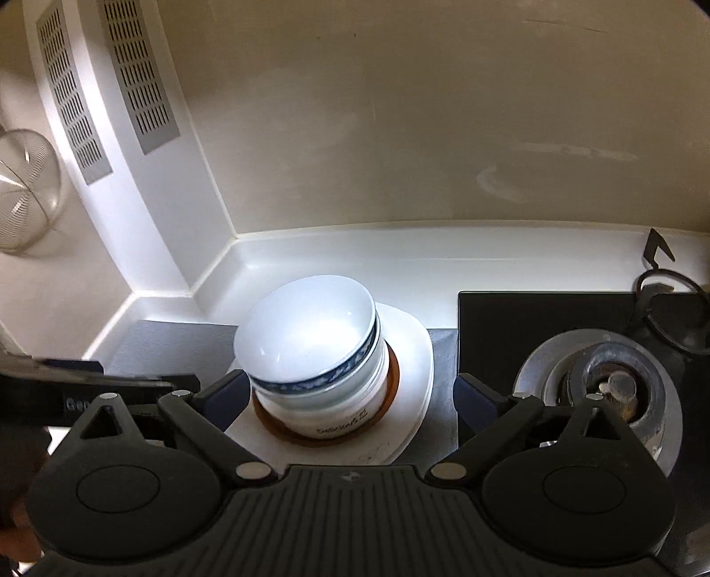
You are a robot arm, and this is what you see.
How far does the camera sit from the black hob @ (533, 320)? -> 34.3 cm
How far apart, point to point, are the plate @ (413, 350) and the black hob @ (533, 320)? -> 15.4 cm
Looking at this photo, would you say the plate @ (413, 350) is nearer to the camera than the spot at pixel (180, 308)? Answer yes or no. -> yes
Distance from the spot at pixel (379, 67) to the spot at pixel (318, 191)? -> 19.8 cm
